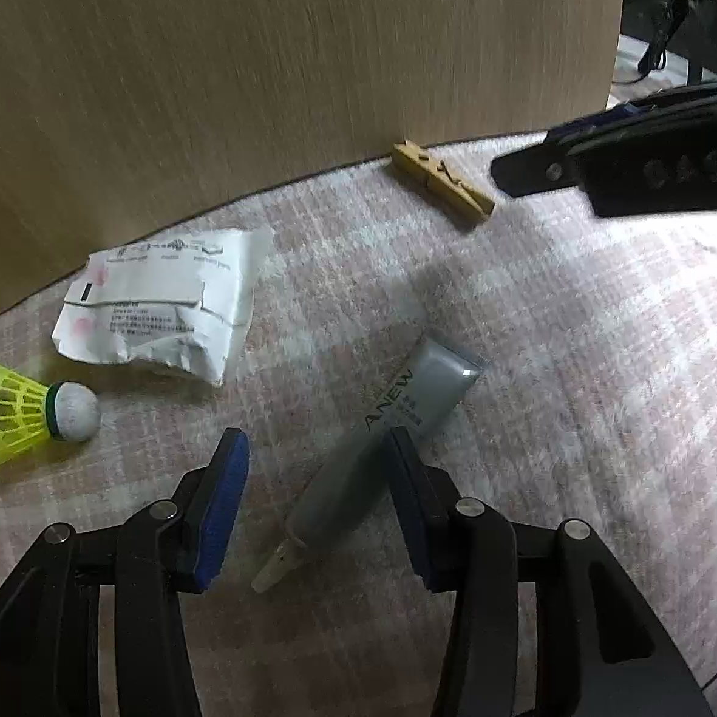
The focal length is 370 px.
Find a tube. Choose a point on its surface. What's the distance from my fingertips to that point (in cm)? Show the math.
Where the fingertips would meet: pixel (317, 435), depth ≈ 13.1 cm
Tube: pixel (371, 456), depth ≈ 11.7 cm
Ahead = object depth - fingertip depth = 11.7 - 13.1 = -1.4 cm
Right of the fingertips ≈ 1.8 cm
Down from the fingertips ≈ 0.4 cm
Straight-line distance = √(ahead² + right² + down²) = √((-1.4)² + 1.8² + 0.4²) = 2.3 cm
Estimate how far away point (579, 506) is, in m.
0.110
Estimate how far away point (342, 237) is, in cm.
16.1
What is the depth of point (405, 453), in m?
0.100
